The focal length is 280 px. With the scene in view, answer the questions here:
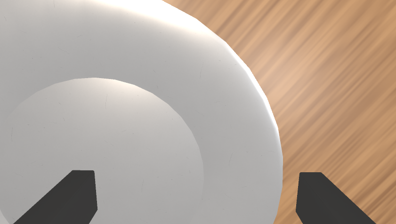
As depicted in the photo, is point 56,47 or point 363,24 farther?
point 363,24

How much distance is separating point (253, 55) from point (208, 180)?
0.086 meters

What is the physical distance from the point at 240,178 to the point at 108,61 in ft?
0.357

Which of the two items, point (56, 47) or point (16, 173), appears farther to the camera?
point (16, 173)

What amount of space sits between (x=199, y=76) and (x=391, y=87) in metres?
0.130

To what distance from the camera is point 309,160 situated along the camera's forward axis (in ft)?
0.634

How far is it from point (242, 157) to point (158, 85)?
0.069 m

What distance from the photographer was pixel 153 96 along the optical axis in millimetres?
169

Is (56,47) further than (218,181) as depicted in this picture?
No

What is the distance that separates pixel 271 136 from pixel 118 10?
11.3cm

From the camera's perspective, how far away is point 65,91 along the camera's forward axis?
164 millimetres

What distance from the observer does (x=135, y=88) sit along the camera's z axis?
0.167 m

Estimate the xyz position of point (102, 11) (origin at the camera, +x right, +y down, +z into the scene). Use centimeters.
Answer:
(-5.0, -5.3, 14.6)

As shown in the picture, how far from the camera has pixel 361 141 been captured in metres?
0.193

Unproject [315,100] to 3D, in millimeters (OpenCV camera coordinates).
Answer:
(77, -8, 183)

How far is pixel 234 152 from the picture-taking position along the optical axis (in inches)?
6.90

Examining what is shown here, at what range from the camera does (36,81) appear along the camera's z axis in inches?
6.27

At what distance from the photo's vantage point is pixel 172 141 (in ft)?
0.580

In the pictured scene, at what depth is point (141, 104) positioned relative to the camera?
169 millimetres

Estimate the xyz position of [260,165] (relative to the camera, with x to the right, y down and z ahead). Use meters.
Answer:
(0.039, 0.034, 0.176)

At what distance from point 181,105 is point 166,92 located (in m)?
0.012
